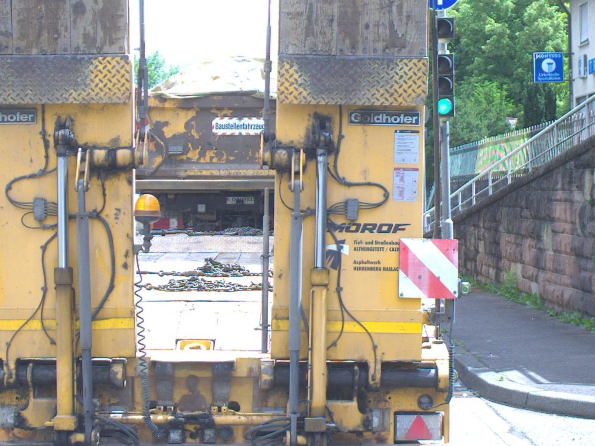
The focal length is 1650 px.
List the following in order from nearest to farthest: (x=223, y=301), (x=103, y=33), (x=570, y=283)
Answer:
1. (x=103, y=33)
2. (x=223, y=301)
3. (x=570, y=283)

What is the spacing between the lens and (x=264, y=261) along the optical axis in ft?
46.5

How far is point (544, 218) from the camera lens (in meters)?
18.2

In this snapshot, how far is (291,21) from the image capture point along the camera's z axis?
7.59 meters

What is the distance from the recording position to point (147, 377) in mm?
7899

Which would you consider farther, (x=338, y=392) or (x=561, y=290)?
(x=561, y=290)

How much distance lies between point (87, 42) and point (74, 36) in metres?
0.06

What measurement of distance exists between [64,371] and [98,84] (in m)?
1.34

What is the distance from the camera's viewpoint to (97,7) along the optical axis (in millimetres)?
7514

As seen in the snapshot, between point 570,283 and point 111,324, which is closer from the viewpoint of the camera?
point 111,324

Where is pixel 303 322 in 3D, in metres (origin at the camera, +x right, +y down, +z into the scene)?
(0.03, 0.46, 7.64)

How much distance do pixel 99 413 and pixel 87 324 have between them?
1.39 feet

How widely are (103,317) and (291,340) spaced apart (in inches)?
35.7

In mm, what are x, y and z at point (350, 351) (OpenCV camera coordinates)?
(249, 600, 7752)

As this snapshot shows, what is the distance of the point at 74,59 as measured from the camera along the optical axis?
7.50m

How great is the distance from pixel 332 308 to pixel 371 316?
43 cm

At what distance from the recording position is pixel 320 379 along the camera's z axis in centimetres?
769

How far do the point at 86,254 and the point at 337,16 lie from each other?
1596mm

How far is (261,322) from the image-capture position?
864 cm

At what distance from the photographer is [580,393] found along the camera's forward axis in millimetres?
11252

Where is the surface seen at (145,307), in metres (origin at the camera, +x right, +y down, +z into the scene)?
(-0.85, 0.47, 9.21)

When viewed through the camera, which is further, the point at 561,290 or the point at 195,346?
the point at 561,290

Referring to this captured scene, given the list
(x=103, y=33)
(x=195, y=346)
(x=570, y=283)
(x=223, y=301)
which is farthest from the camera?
(x=570, y=283)
